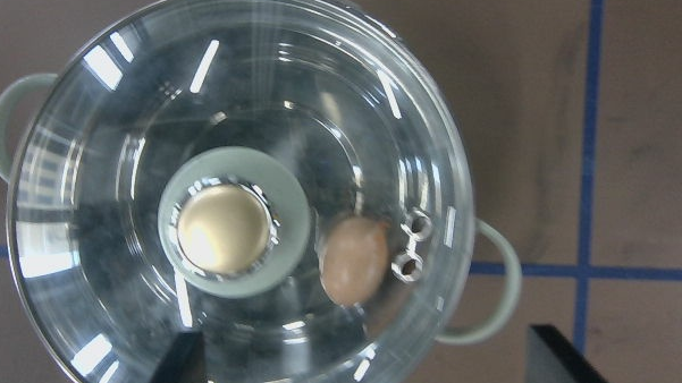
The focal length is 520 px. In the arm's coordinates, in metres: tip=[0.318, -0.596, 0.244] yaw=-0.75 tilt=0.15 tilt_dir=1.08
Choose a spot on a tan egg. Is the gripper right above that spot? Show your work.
Tan egg: pixel (355, 254)
Where the gripper would land: (353, 263)
Offset right in the picture: about 0.002 m
Offset up in the picture: about 0.005 m
Picture right, in the arm's axes = (cos(yaw), sin(yaw)) = (cos(-0.75), sin(-0.75)) = (0.732, -0.682)
Picture up, in the arm's axes = (-sin(yaw), cos(yaw)) = (0.682, 0.732)
Move = offset right * picture right + offset up * picture up = 0.002 * (0.732, -0.682) + 0.005 * (0.682, 0.732) = (0.005, 0.002) m
Target = tip + move = (0.318, -0.596) + (0.005, 0.002) = (0.323, -0.594) m
Length of the move = sqrt(0.005^2 + 0.002^2) = 0.005 m
Lined up (within 0.02 m)? 0.005 < 0.02, so yes
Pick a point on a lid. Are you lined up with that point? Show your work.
Lid: pixel (242, 171)
Where the gripper would land: (353, 263)
Offset right in the picture: about -0.048 m
Offset up in the picture: about 0.052 m
Picture right, in the arm's axes = (cos(yaw), sin(yaw)) = (cos(-0.75), sin(-0.75)) = (0.732, -0.682)
Picture up, in the arm's axes = (-sin(yaw), cos(yaw)) = (0.682, 0.732)
Move = offset right * picture right + offset up * picture up = -0.048 * (0.732, -0.682) + 0.052 * (0.682, 0.732) = (0.000, 0.071) m
Target = tip + move = (0.318, -0.596) + (0.000, 0.071) = (0.318, -0.525) m
Length of the move = sqrt(0.000^2 + 0.071^2) = 0.071 m
Lined up (within 0.02 m)? 0.071 >= 0.02, so no
